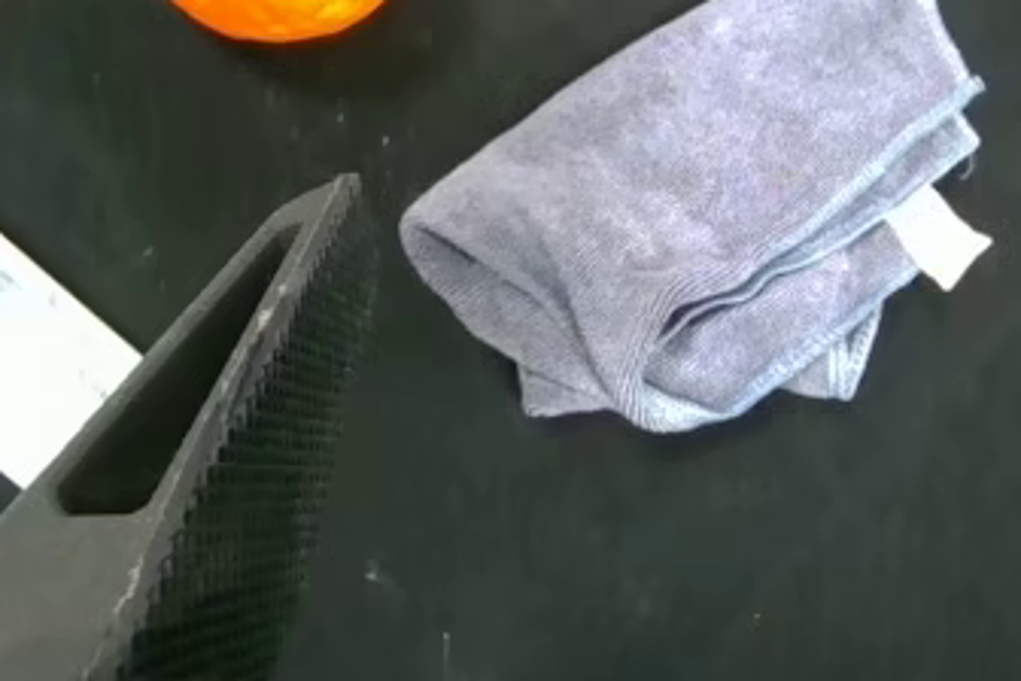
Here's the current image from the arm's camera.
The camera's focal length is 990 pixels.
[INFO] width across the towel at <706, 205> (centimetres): 11.9
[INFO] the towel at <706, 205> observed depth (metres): 0.278
